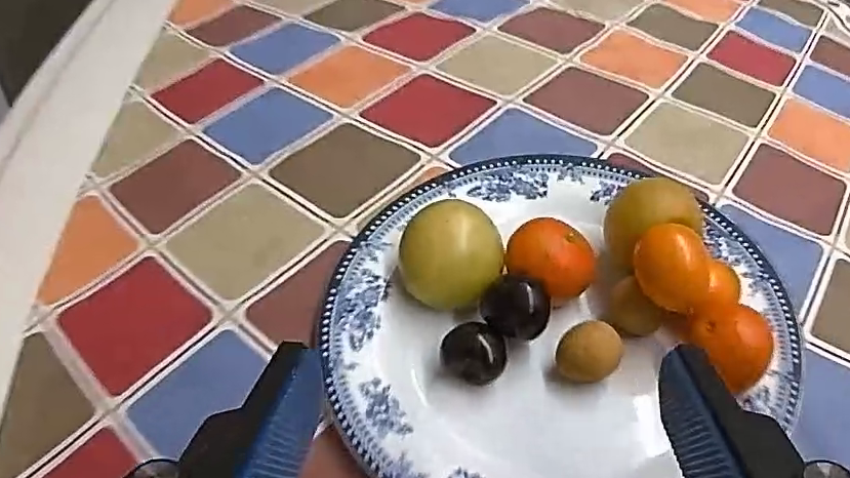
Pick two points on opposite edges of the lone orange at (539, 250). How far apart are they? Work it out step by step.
True size ≈ 4.2 cm
Endpoints: (512, 232), (590, 285)
Size in pixels = √((590 − 512)² + (285 − 232)²) = 94 px
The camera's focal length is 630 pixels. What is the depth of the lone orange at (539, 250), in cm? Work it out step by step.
Depth = focal length × true size ÷ size in pixels = 630 × 4.2 ÷ 94 = 28.1 cm
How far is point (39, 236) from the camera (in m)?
0.311
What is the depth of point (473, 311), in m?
0.286
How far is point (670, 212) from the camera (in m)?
0.281
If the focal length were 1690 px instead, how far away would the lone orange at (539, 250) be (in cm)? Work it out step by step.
Depth = focal length × true size ÷ size in pixels = 1690 × 4.2 ÷ 94 = 75.5 cm
